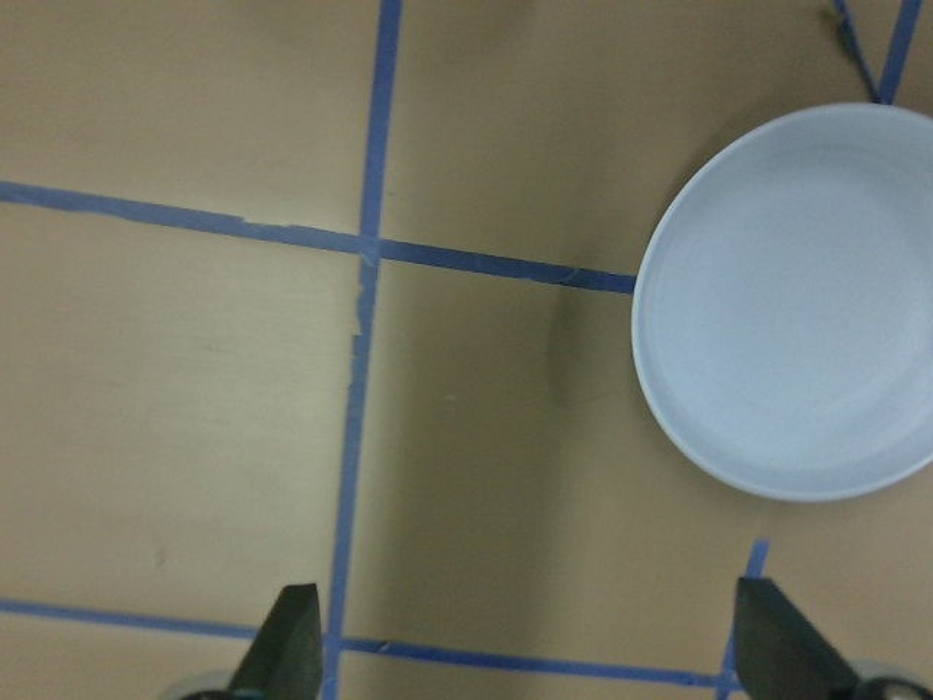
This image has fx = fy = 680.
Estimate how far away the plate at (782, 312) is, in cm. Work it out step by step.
True size: about 19.5 cm
Opposite edges: (782, 117), (782, 499)
Size in the image = 499 - 117 = 382 px
Distance = focal length * true size / size in the image = 680 * 19.5 / 382 = 34.7 cm
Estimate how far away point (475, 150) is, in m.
0.337
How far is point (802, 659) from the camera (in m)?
0.116
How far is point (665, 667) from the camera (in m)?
0.417
